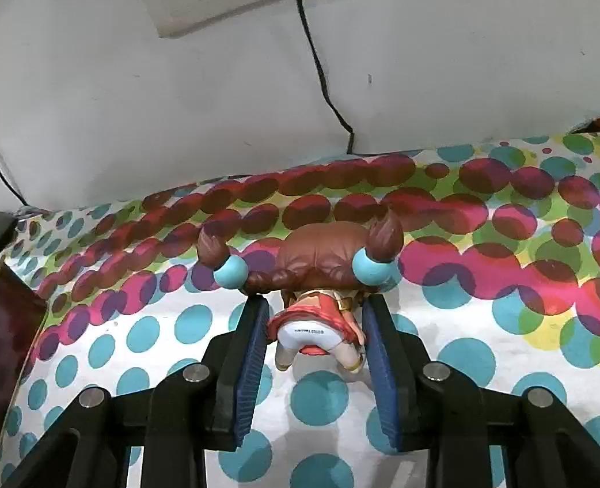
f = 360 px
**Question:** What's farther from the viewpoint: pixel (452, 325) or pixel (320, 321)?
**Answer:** pixel (452, 325)

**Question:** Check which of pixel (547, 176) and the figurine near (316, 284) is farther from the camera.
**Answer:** pixel (547, 176)

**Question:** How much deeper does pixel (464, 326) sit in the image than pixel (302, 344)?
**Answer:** 30mm

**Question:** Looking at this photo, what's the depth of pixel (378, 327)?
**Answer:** 94mm

